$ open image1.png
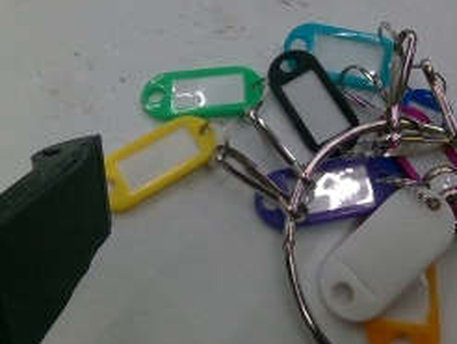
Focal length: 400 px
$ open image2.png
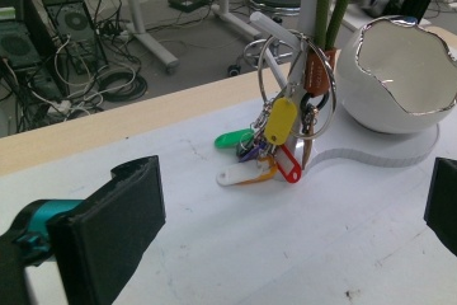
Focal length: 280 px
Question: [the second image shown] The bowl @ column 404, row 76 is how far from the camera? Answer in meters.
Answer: Approx. 0.342 m

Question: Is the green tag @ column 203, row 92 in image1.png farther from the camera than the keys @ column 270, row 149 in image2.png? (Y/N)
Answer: N

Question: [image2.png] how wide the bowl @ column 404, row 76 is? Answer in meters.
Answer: Approx. 0.123 m

